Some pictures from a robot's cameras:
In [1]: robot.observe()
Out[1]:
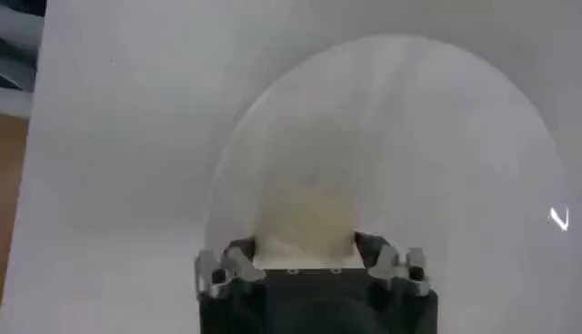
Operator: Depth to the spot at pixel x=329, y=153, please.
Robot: ~9.2in
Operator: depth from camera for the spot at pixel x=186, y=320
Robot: ~8.9in
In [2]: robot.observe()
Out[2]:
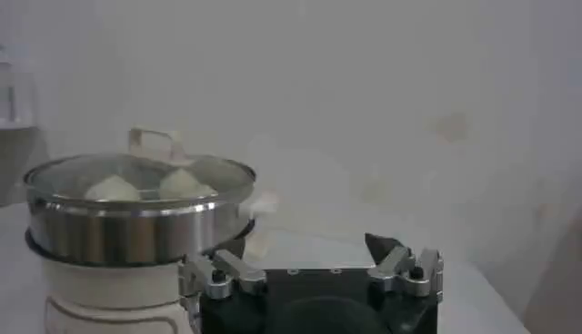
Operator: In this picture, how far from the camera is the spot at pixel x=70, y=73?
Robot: ~32.6in
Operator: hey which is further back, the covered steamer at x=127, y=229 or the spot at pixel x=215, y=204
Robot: The spot at pixel x=215, y=204
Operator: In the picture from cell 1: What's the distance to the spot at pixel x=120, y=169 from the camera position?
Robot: ~8.6in
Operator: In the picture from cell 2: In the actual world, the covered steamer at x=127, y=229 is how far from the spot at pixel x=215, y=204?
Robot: ~3.7in
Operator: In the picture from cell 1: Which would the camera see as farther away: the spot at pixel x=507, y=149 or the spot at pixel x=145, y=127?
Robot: The spot at pixel x=507, y=149
